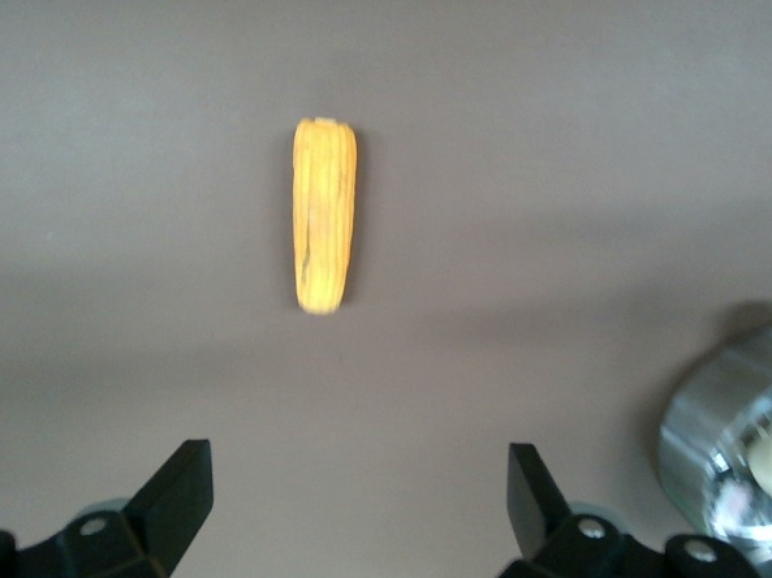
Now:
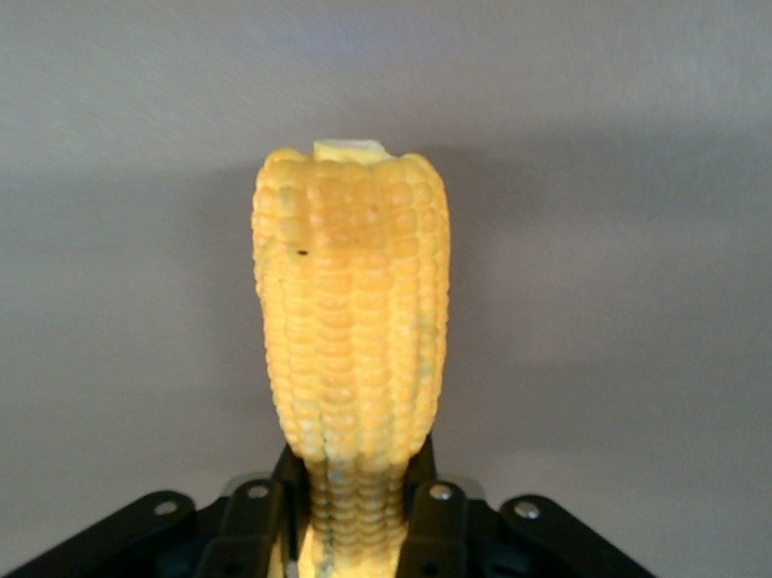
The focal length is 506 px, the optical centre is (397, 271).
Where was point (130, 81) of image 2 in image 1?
[223, 91]
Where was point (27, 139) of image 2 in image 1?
[181, 114]
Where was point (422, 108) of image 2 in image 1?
[333, 98]
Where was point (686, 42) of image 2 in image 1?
[426, 72]
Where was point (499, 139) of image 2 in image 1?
[362, 109]
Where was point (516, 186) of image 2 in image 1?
[370, 127]
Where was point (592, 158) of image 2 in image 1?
[398, 115]
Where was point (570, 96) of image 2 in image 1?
[387, 93]
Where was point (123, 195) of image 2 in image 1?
[218, 135]
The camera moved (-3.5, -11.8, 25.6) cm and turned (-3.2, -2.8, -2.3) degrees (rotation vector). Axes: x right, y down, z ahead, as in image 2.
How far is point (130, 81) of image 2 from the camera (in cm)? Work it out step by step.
Same point in image 1: (223, 91)
Lens distortion: small
Corrected for the turn = (223, 91) rotated by (3.2, 2.8, 2.3) degrees = (255, 55)
Parallax in x = 255 − 130 = 125 px
Pixels from centre = 255 − 397 = -142 px
Depth = (focal length × move right − pixels from centre × move ahead) / parallax = (506 × (-3.5) − (-142) × 25.6) / 125 = (-1771 − (-3635.2)) / 125 = 1864.2 / 125 = 14.9 cm
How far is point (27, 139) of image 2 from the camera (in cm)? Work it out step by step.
Same point in image 1: (181, 114)
Lens distortion: small
Corrected for the turn = (181, 114) rotated by (3.2, 2.8, 2.3) degrees = (213, 78)
Parallax in x = 213 − 27 = 186 px
Pixels from centre = 213 − 397 = -184 px
Depth = (focal length × move right − pixels from centre × move ahead) / parallax = (506 × (-3.5) − (-184) × 25.6) / 186 = (-1771 − (-4710.4)) / 186 = 2939.4 / 186 = 15.8 cm
